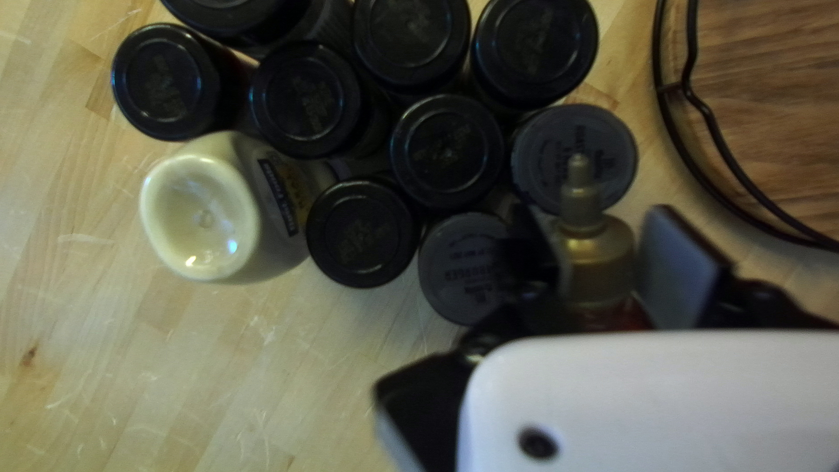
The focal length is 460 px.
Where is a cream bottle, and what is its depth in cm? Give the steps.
Pixel: (228, 194)
Endpoints: (144, 181), (305, 237)
Size in the image = sqrt((305 - 144)^2 + (237 - 181)^2) = 170 px
Real size ≈ 6.0 cm
Distance from the camera = focal length * real size / size in the image = 460 * 6.0 / 170 = 16.2 cm
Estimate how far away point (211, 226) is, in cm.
15.1
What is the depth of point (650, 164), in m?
0.27
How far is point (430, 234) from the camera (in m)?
0.17
